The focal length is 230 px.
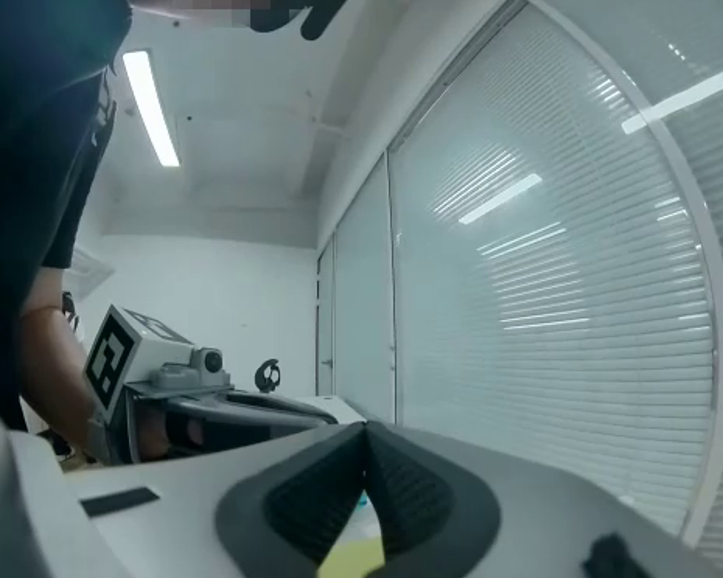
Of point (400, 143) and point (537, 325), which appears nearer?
point (537, 325)

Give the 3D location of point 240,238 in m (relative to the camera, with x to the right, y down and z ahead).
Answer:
(-1.654, -0.710, 2.995)

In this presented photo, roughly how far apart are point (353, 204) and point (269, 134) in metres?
1.670

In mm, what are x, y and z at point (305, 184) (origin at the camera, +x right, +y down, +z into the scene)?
(-798, -1516, 3209)

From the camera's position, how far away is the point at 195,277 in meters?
2.708

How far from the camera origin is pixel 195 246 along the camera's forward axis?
9.135 feet

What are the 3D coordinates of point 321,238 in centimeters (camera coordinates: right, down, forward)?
(-51.7, -65.3, 297.4)

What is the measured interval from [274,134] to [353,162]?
1.341 metres

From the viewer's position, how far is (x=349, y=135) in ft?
7.259

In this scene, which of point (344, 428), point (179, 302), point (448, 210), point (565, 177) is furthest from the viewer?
point (179, 302)

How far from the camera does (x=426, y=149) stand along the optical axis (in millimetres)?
1027

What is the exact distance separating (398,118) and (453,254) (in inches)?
39.66

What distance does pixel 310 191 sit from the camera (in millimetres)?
3350

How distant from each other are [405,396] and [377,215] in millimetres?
1092

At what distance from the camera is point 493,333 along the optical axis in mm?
644

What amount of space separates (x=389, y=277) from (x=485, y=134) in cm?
79.7

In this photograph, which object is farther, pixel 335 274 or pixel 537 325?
pixel 335 274

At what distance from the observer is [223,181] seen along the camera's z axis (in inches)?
119.69

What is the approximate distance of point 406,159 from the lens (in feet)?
3.905

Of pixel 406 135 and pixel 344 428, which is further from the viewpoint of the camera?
pixel 406 135

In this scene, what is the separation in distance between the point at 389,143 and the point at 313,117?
160.7 cm

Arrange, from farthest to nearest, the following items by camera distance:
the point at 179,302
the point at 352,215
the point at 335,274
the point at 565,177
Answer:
the point at 179,302 → the point at 335,274 → the point at 352,215 → the point at 565,177

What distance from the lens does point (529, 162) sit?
551 mm
